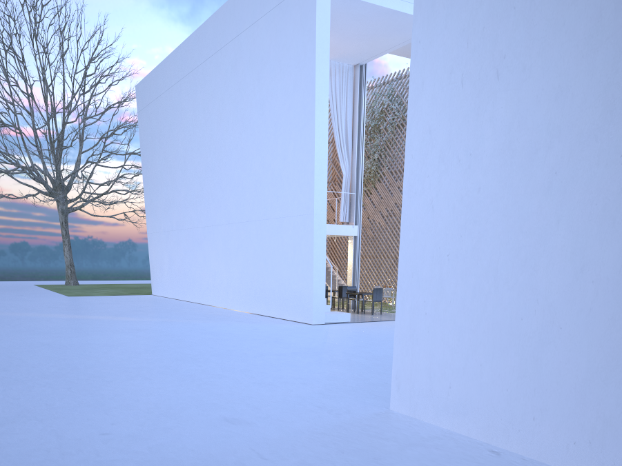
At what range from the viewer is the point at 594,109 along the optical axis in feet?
7.82

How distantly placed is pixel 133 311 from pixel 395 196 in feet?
18.3

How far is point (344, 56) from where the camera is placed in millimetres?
10292

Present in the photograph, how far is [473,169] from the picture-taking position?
2860mm

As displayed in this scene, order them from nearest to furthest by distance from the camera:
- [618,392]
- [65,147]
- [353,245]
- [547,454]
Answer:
1. [618,392]
2. [547,454]
3. [353,245]
4. [65,147]

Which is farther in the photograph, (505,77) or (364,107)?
(364,107)

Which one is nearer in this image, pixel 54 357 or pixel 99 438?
pixel 99 438

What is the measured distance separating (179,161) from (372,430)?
10.1 m

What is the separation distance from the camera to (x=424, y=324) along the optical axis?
3.05m

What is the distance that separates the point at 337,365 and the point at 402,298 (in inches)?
65.8

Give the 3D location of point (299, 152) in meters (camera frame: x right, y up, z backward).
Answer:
(-0.14, 0.94, -8.27)

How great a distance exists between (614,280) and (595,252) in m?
0.14

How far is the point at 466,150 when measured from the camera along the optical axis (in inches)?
115

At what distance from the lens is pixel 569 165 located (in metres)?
2.43

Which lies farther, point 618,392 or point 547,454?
point 547,454

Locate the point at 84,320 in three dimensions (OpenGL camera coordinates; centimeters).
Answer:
(-317, -115, -813)

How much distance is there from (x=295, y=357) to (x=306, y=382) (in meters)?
1.14

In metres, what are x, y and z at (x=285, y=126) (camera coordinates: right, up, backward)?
(-0.34, 1.29, -8.61)

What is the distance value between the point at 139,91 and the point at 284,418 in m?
12.4

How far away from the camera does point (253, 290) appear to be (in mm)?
9477

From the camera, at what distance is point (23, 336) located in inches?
253

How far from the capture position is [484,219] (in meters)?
2.77

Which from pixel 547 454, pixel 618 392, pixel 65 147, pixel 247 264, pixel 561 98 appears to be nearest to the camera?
pixel 618 392
